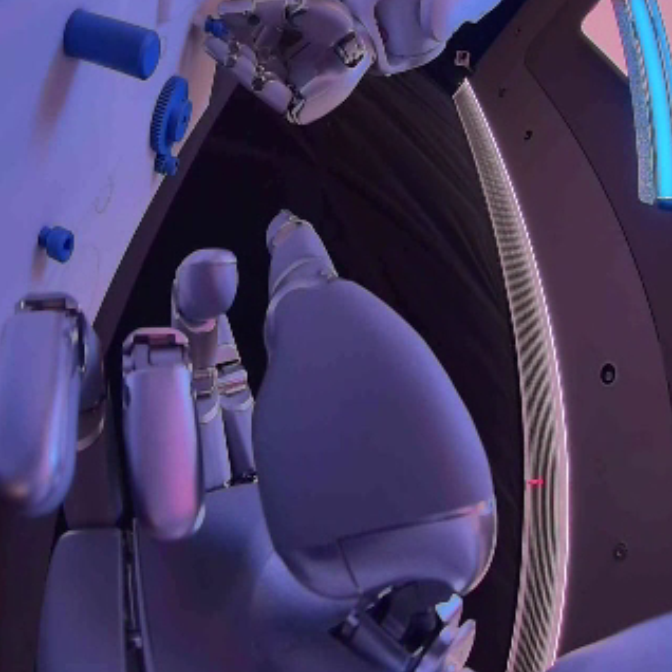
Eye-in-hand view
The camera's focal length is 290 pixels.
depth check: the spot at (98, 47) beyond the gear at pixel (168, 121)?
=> no
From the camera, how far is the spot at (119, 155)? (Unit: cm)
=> 14.2
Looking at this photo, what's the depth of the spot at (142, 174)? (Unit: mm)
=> 201
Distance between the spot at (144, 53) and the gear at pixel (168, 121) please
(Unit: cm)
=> 17.0
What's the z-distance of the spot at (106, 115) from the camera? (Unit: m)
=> 0.106
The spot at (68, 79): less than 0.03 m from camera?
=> no
